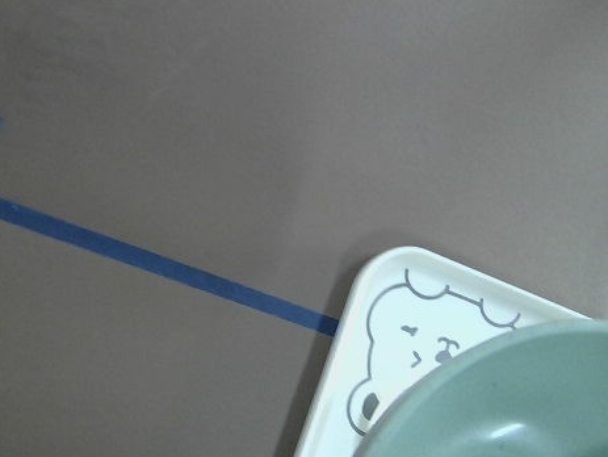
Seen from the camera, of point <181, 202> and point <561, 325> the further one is point <181, 202>.
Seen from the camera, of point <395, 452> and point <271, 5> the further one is point <271, 5>.
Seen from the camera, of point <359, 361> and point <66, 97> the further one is point <359, 361>.
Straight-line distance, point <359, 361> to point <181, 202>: 13.2 cm.
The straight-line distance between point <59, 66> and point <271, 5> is 11.6 cm.
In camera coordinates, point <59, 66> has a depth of 29.3 cm.
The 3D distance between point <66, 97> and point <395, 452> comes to 22.1 cm.
